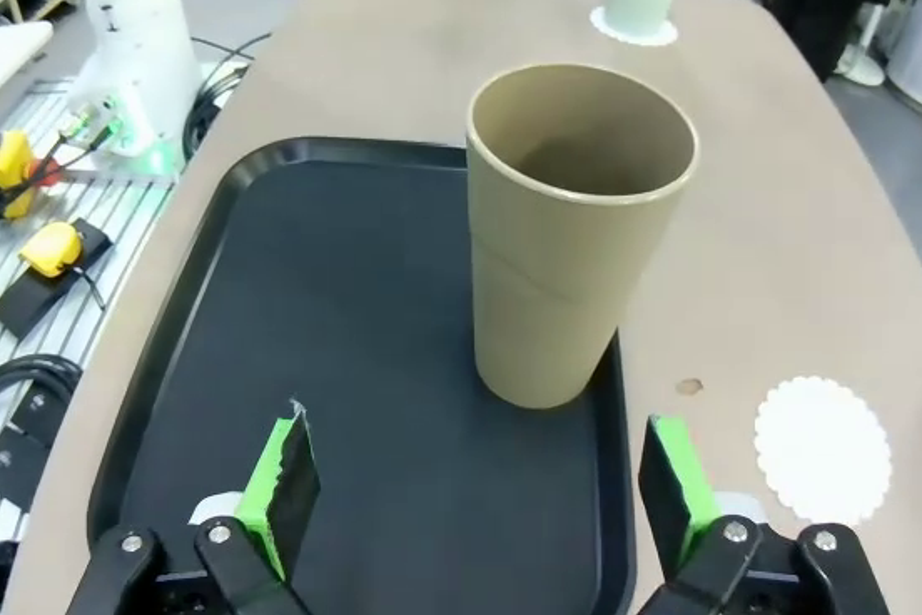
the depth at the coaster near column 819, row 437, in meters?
0.300 m
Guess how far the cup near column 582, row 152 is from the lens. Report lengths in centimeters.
25.9 cm
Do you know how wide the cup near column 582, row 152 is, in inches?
2.8 in
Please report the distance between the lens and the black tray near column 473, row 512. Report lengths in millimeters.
272 mm
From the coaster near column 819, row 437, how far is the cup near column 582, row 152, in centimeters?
21.7 cm
